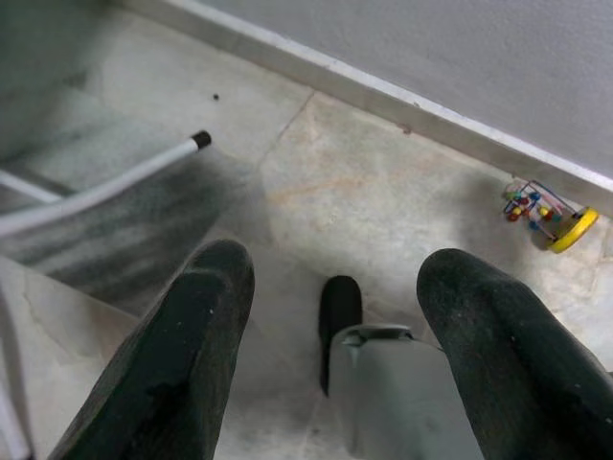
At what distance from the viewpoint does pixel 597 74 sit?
1.388 feet

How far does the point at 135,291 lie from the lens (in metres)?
0.655

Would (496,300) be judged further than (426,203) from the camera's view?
No

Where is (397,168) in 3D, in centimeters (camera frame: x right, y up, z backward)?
(15.3, 10.4, -68.0)

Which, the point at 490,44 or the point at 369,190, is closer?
the point at 490,44

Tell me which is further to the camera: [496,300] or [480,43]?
[480,43]

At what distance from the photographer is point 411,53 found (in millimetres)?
527

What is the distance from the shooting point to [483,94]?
53.9 cm

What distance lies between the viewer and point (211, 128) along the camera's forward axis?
694 millimetres

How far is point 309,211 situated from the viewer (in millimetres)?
672

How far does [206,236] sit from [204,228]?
0.014 meters

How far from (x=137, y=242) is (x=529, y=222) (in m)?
0.668

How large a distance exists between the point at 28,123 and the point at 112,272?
1.280 feet

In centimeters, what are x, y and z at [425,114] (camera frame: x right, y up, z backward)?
(18.4, 18.1, -62.2)

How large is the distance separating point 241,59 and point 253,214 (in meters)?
0.286

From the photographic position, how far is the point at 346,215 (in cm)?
67.0

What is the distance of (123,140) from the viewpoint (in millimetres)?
711
